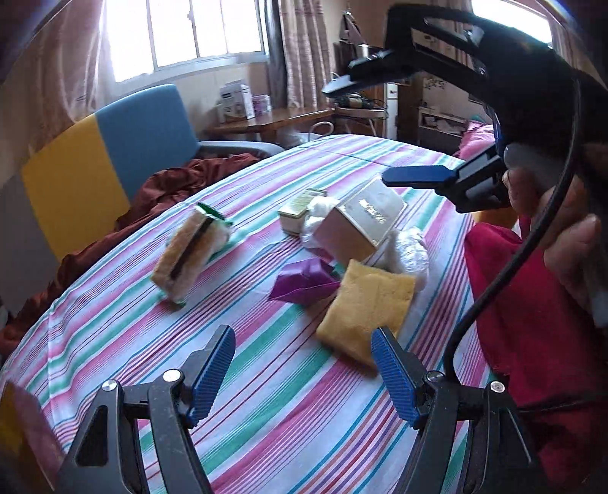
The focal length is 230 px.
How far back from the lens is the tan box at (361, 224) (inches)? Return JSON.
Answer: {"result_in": 7.4}
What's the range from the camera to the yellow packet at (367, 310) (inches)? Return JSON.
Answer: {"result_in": 6.1}
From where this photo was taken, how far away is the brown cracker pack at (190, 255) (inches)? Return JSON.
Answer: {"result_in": 8.4}
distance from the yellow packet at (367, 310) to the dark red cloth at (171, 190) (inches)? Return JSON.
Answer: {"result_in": 22.4}
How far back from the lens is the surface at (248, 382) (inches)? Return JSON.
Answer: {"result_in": 6.1}
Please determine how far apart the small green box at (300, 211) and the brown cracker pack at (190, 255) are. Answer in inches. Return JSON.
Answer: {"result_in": 5.1}
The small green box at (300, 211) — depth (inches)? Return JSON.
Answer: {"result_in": 10.4}
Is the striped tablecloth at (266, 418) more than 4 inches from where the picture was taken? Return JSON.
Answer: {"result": true}
